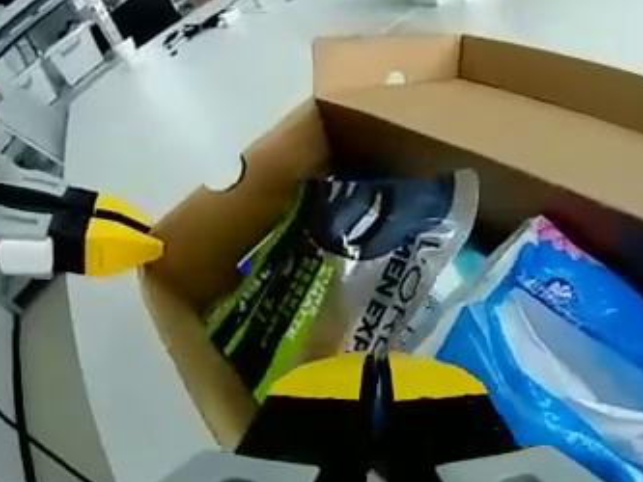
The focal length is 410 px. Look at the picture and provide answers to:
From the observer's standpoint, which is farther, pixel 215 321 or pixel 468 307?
pixel 215 321

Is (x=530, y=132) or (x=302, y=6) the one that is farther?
(x=302, y=6)

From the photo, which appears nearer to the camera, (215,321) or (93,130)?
(215,321)

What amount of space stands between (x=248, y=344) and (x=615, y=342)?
0.161 meters

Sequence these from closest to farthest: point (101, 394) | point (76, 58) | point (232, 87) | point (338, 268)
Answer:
point (338, 268) < point (101, 394) < point (232, 87) < point (76, 58)

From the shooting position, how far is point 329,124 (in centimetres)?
25.4

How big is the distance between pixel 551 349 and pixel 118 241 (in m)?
0.205

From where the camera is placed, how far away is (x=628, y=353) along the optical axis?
0.101 metres

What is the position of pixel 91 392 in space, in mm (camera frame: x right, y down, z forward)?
(-197, 135, 291)

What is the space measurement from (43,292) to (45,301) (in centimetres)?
11.6

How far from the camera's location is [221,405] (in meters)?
0.156

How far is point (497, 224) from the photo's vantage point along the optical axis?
0.581 ft

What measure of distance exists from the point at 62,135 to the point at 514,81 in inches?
47.72

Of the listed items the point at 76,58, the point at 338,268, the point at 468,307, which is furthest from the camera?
the point at 76,58

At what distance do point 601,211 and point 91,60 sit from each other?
7.395 ft

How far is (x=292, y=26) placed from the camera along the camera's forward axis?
0.674m

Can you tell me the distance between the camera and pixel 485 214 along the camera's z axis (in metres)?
0.181

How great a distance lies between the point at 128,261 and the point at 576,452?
0.715 feet

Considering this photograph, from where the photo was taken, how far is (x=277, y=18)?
29.79 inches

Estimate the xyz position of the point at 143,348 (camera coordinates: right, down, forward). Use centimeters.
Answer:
(-14.4, 9.0, 30.0)

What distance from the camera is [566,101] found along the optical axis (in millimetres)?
245

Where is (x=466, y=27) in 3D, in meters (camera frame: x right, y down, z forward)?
(0.173, -0.258, 0.423)

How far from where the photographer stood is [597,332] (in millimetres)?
107
